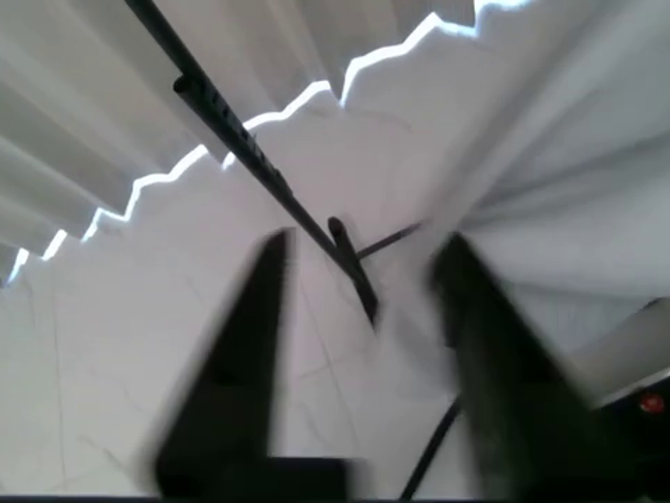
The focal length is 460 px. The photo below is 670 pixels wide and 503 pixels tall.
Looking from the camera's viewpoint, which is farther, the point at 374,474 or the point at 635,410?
the point at 374,474

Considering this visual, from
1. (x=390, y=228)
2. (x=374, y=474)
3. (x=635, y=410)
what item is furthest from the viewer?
(x=390, y=228)

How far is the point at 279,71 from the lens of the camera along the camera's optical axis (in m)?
1.312

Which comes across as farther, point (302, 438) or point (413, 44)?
point (413, 44)

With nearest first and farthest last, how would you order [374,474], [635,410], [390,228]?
[635,410], [374,474], [390,228]

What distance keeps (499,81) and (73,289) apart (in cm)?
141.0

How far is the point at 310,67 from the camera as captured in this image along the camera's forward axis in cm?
131.8

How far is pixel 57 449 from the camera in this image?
1.218m

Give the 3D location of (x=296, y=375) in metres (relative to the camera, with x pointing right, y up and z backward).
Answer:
(-0.095, -0.301, -1.104)

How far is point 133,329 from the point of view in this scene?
4.233 feet

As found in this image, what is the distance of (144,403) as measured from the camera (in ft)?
3.907

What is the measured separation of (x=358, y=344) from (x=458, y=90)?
0.744 m

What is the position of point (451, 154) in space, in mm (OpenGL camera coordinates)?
(303, 253, -1204)

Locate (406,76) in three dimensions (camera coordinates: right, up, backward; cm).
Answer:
(20.6, 50.6, -132.5)

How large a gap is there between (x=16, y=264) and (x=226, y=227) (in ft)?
2.612

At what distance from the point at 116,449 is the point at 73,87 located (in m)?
0.935

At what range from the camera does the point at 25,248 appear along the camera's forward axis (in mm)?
1450

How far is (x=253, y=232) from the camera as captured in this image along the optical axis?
128.8 cm

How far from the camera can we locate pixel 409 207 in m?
1.184

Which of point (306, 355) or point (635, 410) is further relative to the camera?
point (306, 355)

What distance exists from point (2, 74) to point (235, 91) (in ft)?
1.860

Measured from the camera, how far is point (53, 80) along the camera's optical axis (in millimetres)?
1077

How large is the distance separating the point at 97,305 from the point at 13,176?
43.1 centimetres
